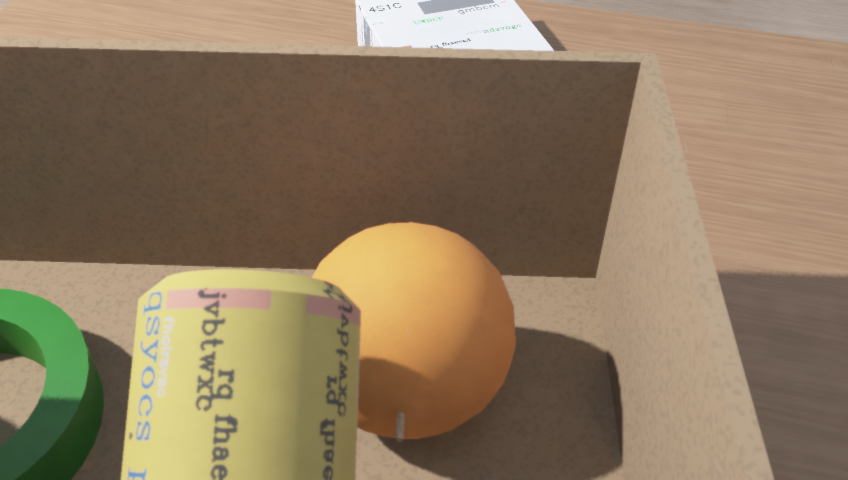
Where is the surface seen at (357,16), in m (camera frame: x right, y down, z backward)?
(-0.040, -0.135, -0.531)

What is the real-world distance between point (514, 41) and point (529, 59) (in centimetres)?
17.3

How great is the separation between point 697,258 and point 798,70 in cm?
33.8

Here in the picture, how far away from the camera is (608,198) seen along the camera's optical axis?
371 mm

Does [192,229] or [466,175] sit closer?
[466,175]

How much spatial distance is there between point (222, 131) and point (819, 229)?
292 mm

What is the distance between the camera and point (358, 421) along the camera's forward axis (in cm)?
31.2

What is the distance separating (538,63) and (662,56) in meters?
0.248

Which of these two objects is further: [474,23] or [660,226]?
[474,23]

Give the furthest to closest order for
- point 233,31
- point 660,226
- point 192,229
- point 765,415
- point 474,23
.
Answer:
point 233,31 → point 474,23 → point 192,229 → point 765,415 → point 660,226

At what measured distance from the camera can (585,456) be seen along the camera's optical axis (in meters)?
0.339

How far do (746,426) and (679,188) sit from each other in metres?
0.087

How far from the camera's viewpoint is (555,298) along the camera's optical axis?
397 mm

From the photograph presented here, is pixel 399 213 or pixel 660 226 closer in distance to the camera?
pixel 660 226

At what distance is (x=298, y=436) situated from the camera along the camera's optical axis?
219 mm

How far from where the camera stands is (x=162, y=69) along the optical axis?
1.094 feet

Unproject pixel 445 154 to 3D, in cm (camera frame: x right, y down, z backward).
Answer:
(0.9, -3.5, -35.7)

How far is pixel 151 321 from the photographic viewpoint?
228 mm

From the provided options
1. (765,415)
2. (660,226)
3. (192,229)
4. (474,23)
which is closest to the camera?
(660,226)

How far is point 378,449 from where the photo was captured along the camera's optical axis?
340 mm

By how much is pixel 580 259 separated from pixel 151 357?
8.81 inches

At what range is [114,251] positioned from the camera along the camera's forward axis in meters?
0.405

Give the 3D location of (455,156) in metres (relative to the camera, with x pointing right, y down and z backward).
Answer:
(0.013, -0.034, -0.358)
